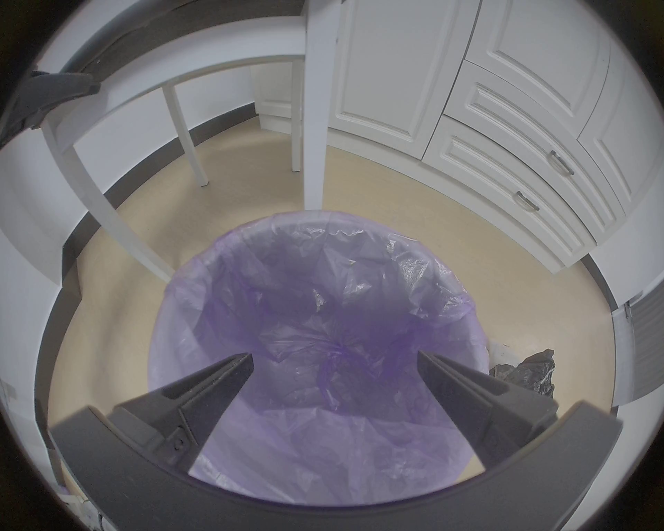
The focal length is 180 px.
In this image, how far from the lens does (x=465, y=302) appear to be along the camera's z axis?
11.6cm

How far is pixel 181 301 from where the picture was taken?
0.097m

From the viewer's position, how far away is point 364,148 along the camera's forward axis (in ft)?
2.040

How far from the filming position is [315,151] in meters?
0.184

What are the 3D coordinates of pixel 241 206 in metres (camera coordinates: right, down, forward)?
(-0.254, -0.169, 0.463)

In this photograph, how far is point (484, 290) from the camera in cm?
40.0

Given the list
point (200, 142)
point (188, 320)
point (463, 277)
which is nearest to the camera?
point (188, 320)

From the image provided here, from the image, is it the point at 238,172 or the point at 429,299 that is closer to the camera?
the point at 429,299

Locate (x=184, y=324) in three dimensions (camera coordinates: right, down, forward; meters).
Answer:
(-0.098, 0.039, 0.096)

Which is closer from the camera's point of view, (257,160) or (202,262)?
(202,262)

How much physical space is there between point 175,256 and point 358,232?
0.480m

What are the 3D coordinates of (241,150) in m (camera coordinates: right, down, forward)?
(-0.383, -0.491, 0.633)

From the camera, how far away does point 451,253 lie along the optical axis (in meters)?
0.450

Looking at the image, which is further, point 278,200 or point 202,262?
point 278,200

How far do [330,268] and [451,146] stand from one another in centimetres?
61.4

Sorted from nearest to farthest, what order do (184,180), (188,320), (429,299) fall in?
(188,320), (429,299), (184,180)

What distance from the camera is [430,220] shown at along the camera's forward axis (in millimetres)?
507

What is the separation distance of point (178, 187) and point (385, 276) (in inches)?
30.22

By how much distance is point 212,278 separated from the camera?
11.5 cm

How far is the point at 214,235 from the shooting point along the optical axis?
16.09 inches

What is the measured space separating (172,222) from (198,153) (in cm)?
46.2

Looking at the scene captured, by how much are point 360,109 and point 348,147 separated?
6.49 inches

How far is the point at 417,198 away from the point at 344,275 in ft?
1.777
